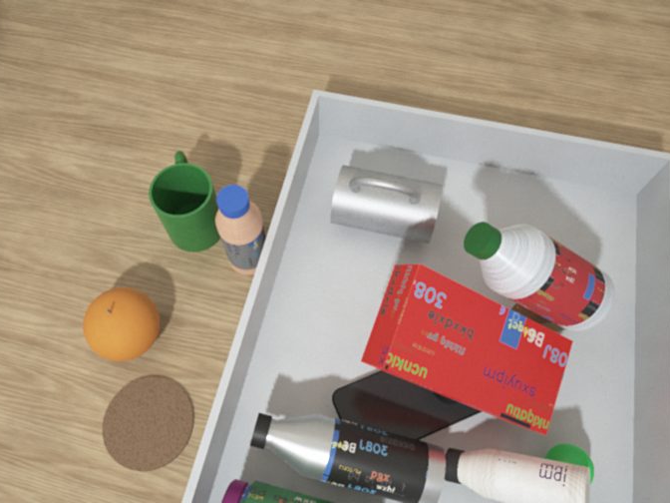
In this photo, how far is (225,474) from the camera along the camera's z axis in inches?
21.53

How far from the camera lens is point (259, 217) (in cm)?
56.6

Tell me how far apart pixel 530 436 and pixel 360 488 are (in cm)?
18.4

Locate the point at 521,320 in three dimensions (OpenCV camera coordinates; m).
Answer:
(0.168, 0.062, 0.522)

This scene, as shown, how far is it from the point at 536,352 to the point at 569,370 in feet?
0.308

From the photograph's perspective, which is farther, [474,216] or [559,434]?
[474,216]

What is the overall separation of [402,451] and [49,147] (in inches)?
22.22

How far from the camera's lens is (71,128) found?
72.5cm

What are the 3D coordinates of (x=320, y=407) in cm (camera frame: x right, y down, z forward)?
(-1.5, 15.8, 57.6)

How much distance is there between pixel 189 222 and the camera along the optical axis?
589mm

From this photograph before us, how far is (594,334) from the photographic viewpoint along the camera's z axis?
61.4 centimetres

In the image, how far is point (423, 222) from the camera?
1.990 ft

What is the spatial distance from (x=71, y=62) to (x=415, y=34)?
47.9 cm

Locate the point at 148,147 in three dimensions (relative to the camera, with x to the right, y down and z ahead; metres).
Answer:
(-0.238, -0.132, 0.714)

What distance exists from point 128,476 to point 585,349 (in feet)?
1.576

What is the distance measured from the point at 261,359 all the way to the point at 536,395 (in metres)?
0.269

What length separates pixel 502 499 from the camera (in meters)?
0.504

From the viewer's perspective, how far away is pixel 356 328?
61.2cm

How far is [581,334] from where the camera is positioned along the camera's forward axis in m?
0.614
